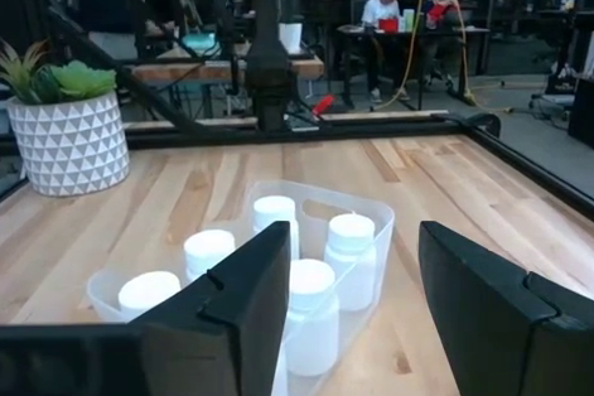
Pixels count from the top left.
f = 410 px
Q1. find the forward offset of the round white cap at pixel x=310, y=271 from the fingertips along the tool axis
A1. 134 millimeters.

Q2. find the forward offset of the bottle at pixel x=314, y=318 from the fingertips along the tool axis
A2. 105 millimeters.

Q3. For alignment with the round white cap at pixel x=310, y=271, how should the TCP move sideways and vertically in the tool frame?
A3. Left by 20 millimeters / down by 97 millimeters.

